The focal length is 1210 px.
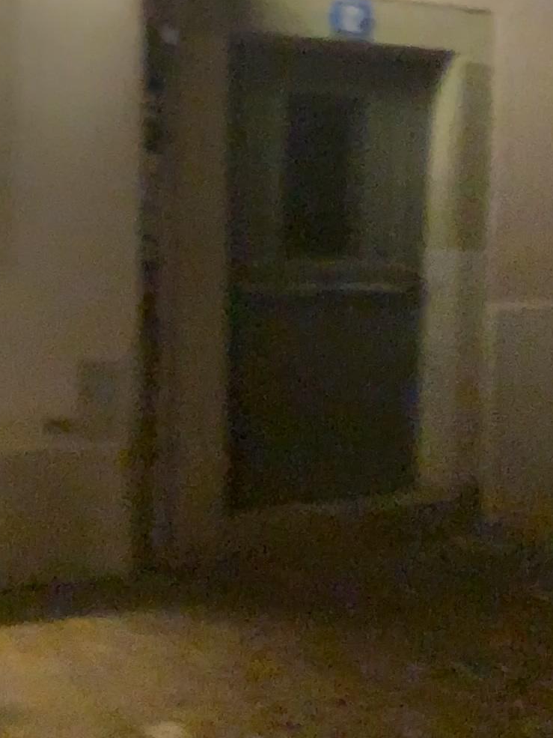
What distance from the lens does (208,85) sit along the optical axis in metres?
4.68

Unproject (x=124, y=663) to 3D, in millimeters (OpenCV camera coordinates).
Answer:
(-466, 892, 3782)

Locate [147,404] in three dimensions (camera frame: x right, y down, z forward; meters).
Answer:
(-0.50, 0.14, 4.70)

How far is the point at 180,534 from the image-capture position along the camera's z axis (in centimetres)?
487

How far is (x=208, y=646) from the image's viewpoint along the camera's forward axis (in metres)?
3.95

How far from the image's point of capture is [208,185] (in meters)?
4.76

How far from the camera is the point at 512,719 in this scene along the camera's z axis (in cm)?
359

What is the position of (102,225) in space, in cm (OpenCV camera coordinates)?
(-65, -54, 449)

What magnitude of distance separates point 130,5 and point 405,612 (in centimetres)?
241

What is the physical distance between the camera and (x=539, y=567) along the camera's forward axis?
483cm

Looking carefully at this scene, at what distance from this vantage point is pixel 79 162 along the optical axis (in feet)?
14.5

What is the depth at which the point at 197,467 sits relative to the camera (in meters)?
4.90

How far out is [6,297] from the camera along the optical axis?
14.3 ft
